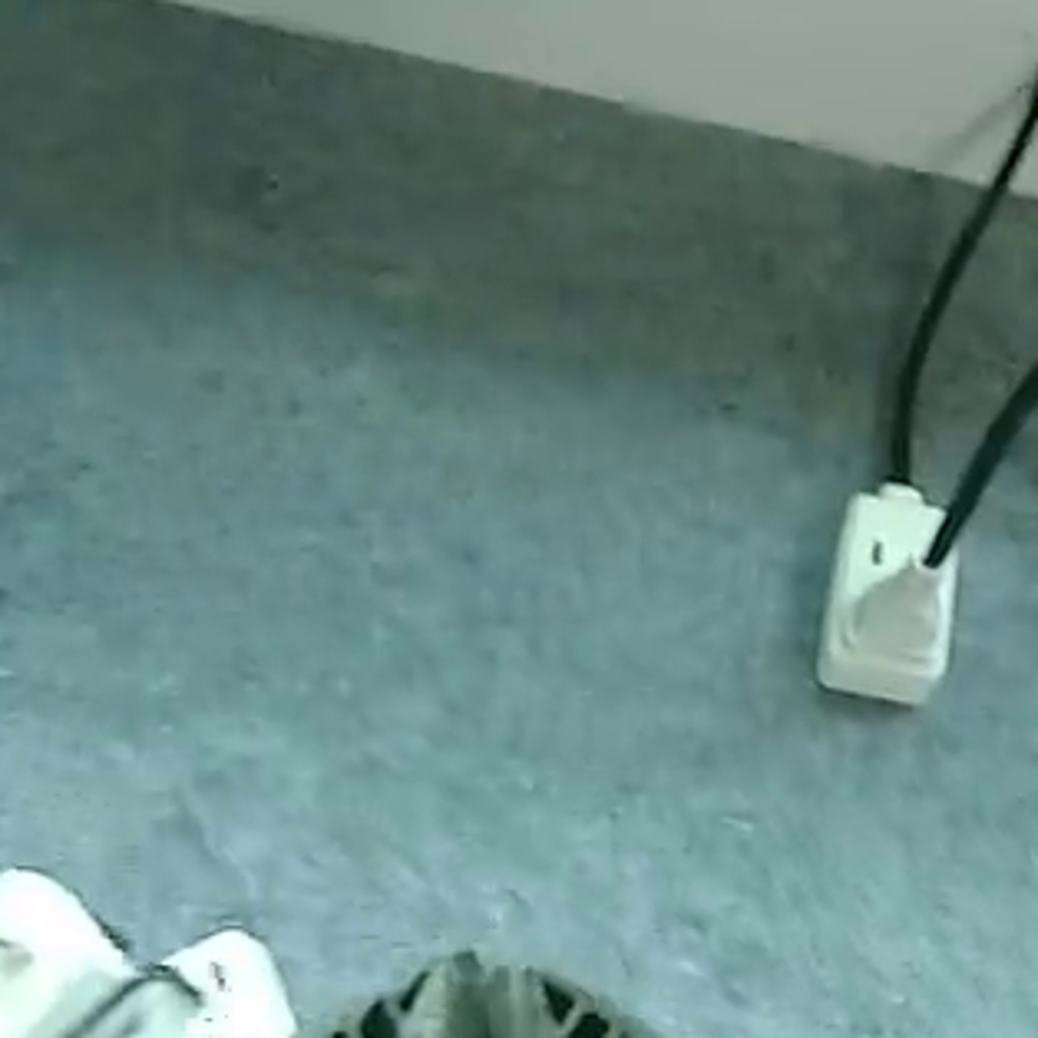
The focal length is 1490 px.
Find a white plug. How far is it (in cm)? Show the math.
Pixel: (894, 603)
Edges: (877, 696), (911, 490)
Size in the image = √((911 − 877)² + (696 − 490)²) = 209 px
Physical size ≈ 5.2 cm
Distance = focal length × physical size / size in the image = 1490 × 5.2 / 209 = 37.1 cm
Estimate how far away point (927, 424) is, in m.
0.41
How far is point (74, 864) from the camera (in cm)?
35.2
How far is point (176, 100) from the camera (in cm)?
43.4
